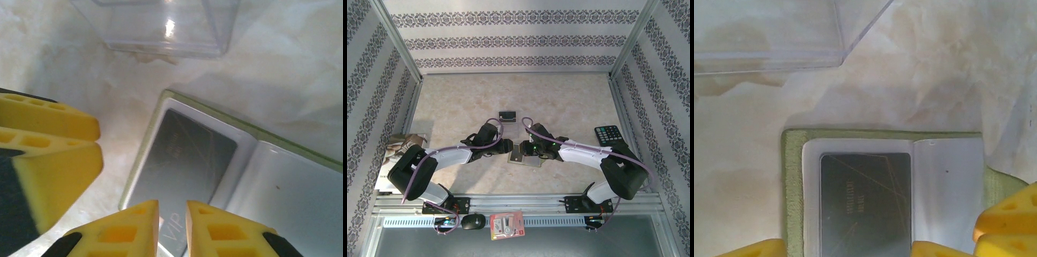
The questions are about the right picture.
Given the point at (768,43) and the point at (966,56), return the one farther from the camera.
the point at (966,56)
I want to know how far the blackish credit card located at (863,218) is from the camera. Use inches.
5.6 in
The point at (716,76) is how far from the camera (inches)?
4.4 in
